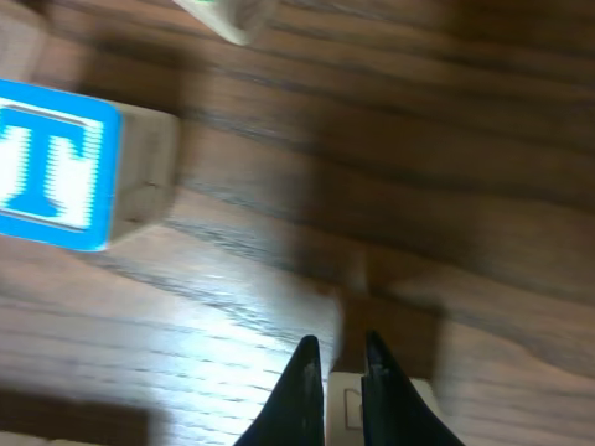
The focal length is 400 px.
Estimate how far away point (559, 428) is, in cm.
11.9
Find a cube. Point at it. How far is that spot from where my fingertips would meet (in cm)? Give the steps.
Where the fingertips would meet: at (328, 368), depth ≈ 9.5 cm
Cube: at (65, 175), depth ≈ 7.8 cm
Forward = object depth - fingertip depth = 7.8 - 9.5 = -1.7 cm
Right of the fingertips ≈ -5.2 cm
Down from the fingertips ≈ -4.4 cm
Distance = √(forward² + right² + down²) = √((-1.7)² + (-5.2)² + (-4.4)²) = 7.0 cm
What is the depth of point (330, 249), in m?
0.111
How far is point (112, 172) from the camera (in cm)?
7.8
